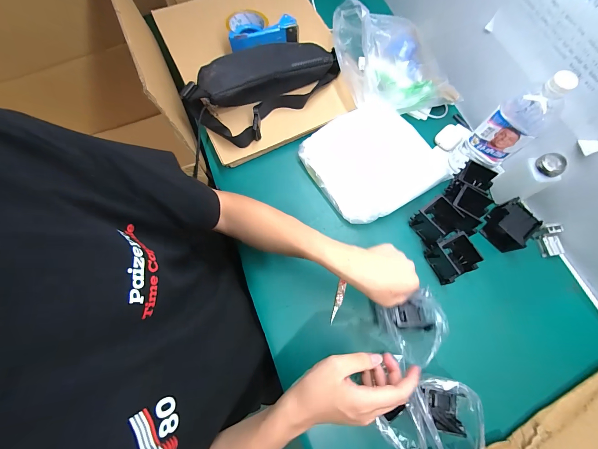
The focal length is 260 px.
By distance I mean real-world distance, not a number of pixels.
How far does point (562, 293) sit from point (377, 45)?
0.600 m

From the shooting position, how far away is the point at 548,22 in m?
0.413

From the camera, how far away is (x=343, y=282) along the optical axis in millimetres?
499

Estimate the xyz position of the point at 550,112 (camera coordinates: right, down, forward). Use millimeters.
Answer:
(399, -177, 418)

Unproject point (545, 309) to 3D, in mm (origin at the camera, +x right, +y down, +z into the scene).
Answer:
(460, 159, 492)

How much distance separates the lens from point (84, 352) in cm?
19.9

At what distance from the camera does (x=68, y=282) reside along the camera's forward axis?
20.4cm

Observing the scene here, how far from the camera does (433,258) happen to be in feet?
1.631

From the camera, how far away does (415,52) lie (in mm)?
561

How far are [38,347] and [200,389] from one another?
17.1cm

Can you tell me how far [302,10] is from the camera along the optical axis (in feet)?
2.234

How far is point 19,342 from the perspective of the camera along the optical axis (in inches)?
6.70

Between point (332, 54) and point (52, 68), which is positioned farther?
point (52, 68)

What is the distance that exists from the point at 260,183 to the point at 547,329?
24.27 inches

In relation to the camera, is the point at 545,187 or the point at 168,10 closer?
the point at 545,187

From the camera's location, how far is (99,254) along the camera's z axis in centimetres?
23.3

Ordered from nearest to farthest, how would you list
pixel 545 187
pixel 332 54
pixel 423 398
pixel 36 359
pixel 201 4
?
pixel 36 359, pixel 423 398, pixel 545 187, pixel 332 54, pixel 201 4

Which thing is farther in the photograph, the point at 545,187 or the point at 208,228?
the point at 545,187

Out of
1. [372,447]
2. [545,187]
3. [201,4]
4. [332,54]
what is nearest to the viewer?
[372,447]

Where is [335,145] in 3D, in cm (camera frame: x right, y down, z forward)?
(7.8, -16.8, 56.3)

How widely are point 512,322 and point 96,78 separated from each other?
1140mm

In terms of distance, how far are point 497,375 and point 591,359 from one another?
16.1 centimetres

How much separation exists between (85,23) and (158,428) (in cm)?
83.0
